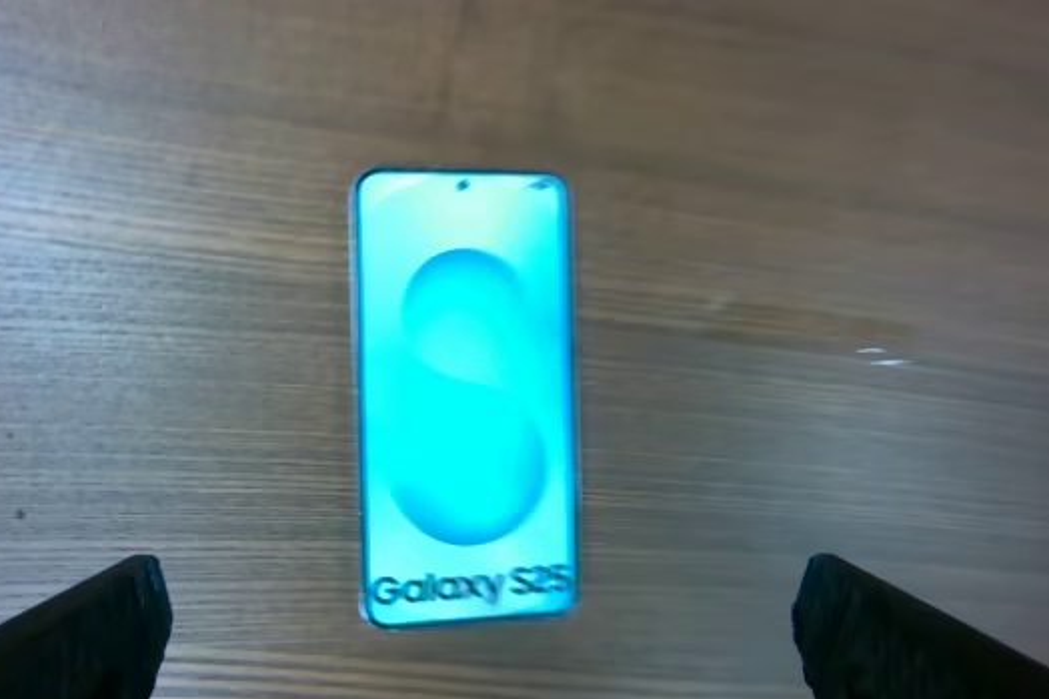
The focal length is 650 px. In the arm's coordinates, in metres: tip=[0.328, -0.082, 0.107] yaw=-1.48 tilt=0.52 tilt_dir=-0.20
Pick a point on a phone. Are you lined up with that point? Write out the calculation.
Phone: pixel (461, 231)
Spot straight below the gripper: (427, 483)
Offset right in the picture ≈ 0.009 m
Offset up in the picture ≈ 0.080 m
Picture right, in the arm's axes = (cos(yaw), sin(yaw)) = (cos(-1.48), sin(-1.48)) = (0.091, -0.996)
Picture up, in the arm's axes = (-sin(yaw), cos(yaw)) = (0.996, 0.091)
Move = offset right × picture right + offset up × picture up = 0.009 × (0.091, -0.996) + 0.080 × (0.996, 0.091) = (0.080, -0.002) m
New position = tip + move = (0.328, -0.082) + (0.080, -0.002) = (0.408, -0.084) m
Length of the move = √(0.080² + (-0.002)²) = 0.080 m
Lined up (within 0.02 m)? 0.080 ≥ 0.02, so no
